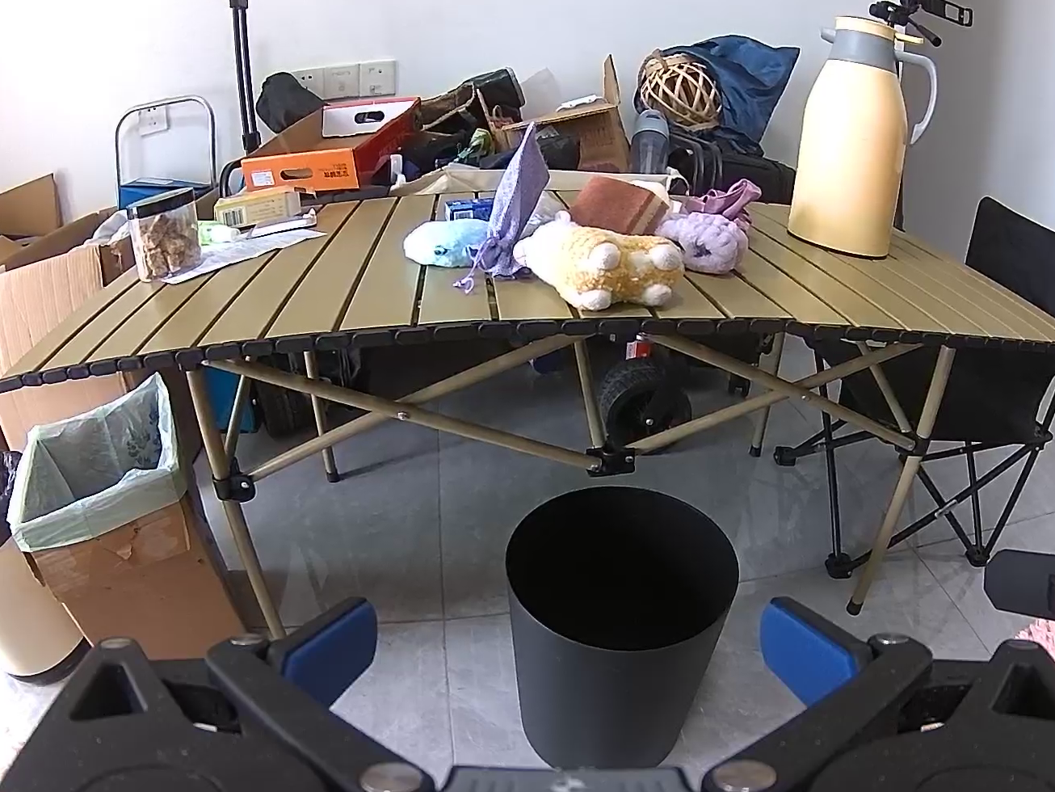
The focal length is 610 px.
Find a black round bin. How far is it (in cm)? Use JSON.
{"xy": [622, 626], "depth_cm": 73.5}
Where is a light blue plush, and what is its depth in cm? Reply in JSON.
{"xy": [445, 243], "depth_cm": 52.0}
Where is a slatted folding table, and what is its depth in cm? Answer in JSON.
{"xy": [331, 311], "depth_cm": 45.2}
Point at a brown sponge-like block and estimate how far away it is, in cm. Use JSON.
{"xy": [615, 204], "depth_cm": 55.4}
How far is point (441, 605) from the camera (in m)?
0.85
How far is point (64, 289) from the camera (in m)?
0.72
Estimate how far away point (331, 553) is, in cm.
92.3
